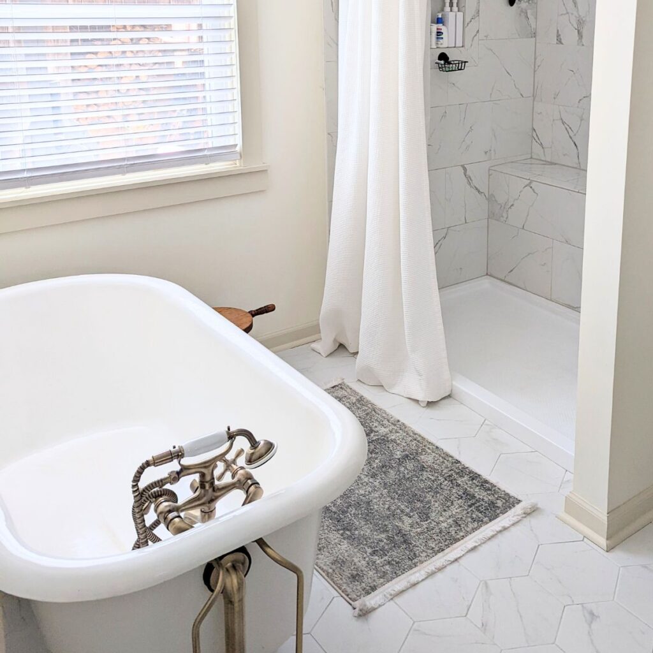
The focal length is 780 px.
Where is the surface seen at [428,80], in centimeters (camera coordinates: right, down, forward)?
(40, -97, 308)

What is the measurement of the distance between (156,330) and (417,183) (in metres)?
1.05

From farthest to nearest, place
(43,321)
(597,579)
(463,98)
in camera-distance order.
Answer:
(463,98)
(43,321)
(597,579)

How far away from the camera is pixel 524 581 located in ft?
6.86

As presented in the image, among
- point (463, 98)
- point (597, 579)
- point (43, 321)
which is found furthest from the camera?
point (463, 98)

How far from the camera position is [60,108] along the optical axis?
107 inches

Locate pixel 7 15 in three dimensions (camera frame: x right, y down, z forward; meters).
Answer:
(-1.02, -1.00, 2.51)

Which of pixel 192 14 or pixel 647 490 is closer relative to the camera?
pixel 647 490

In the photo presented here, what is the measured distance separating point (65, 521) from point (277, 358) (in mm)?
771

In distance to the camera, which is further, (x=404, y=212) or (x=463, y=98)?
(x=463, y=98)

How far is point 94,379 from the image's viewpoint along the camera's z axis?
2662 millimetres

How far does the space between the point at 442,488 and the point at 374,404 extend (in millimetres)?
592

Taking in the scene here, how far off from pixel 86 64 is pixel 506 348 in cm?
207

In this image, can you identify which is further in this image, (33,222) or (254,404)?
(33,222)

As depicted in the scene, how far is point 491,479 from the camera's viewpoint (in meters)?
2.54

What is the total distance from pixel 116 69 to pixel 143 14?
217 mm

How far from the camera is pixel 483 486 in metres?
2.50

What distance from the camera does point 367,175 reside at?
10.0ft

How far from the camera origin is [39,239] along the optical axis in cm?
277

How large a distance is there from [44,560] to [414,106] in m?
2.00

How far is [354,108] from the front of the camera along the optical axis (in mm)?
3010

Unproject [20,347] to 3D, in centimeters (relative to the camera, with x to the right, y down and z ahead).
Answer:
(-99, 7, 253)

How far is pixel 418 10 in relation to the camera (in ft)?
8.70
